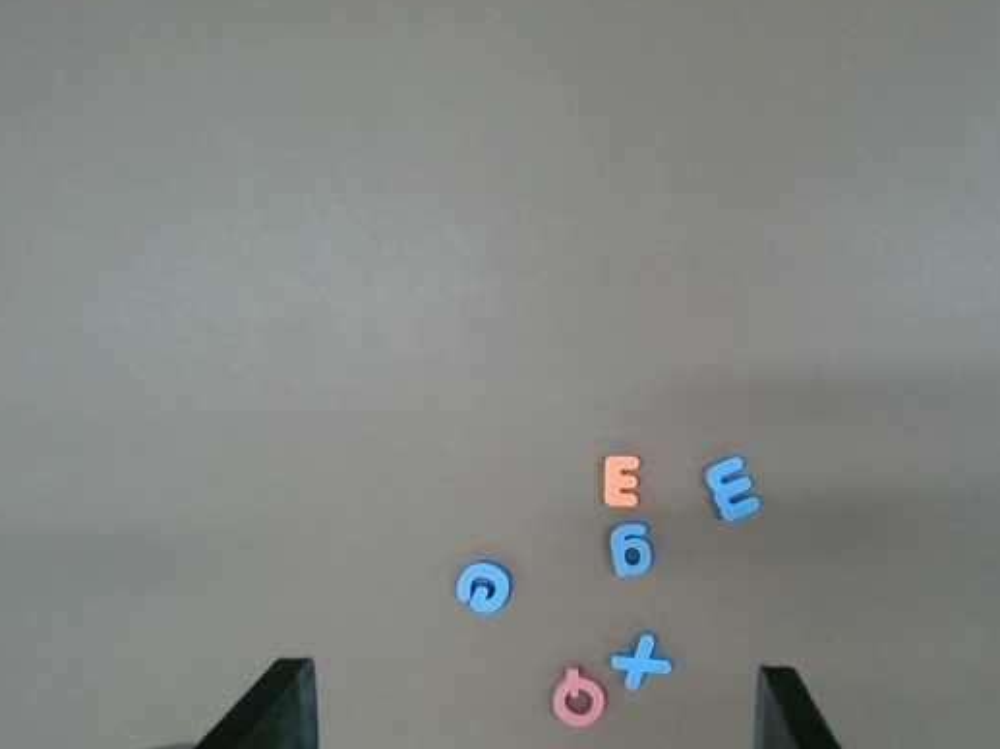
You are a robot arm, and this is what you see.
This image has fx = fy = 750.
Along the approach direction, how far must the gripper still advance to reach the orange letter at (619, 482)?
The orange letter at (619, 482): 30.5 centimetres.
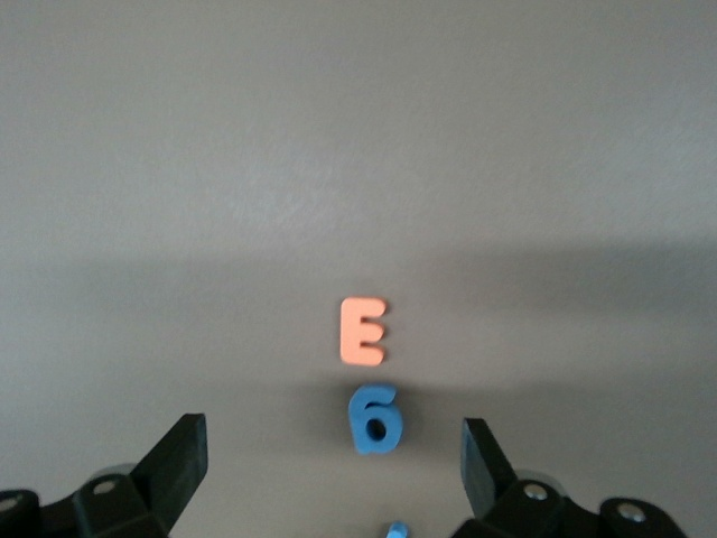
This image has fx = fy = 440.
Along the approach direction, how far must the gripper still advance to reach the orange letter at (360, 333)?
The orange letter at (360, 333): 4.6 centimetres.
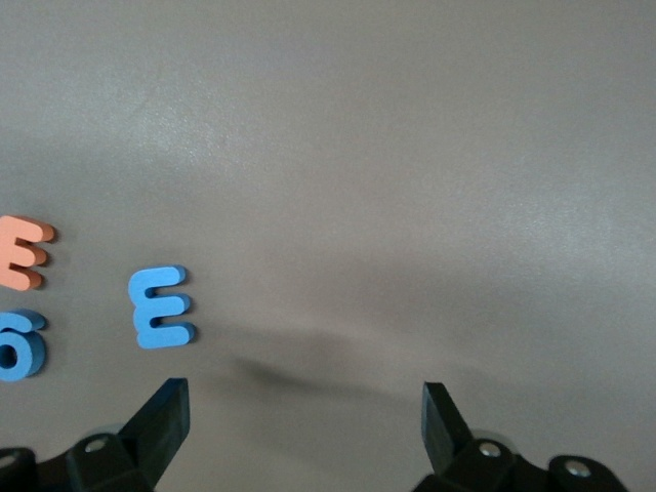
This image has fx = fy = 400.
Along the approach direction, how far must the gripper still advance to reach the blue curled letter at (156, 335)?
The blue curled letter at (156, 335): 1.8 centimetres.
